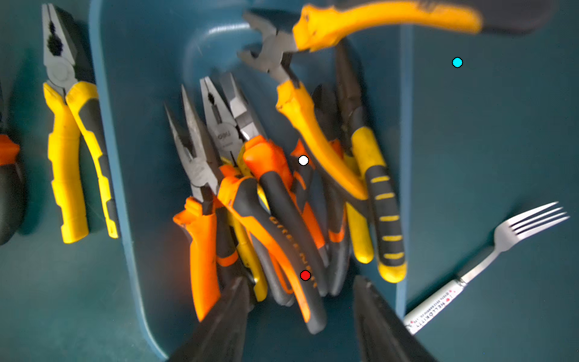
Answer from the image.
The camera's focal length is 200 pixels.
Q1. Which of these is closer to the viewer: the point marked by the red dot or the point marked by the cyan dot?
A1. It looks like the point marked by the red dot is nearer.

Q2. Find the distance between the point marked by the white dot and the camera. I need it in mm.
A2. 150 millimeters from the camera.

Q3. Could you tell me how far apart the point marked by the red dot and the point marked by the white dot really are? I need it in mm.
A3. Roughly 73 millimeters.

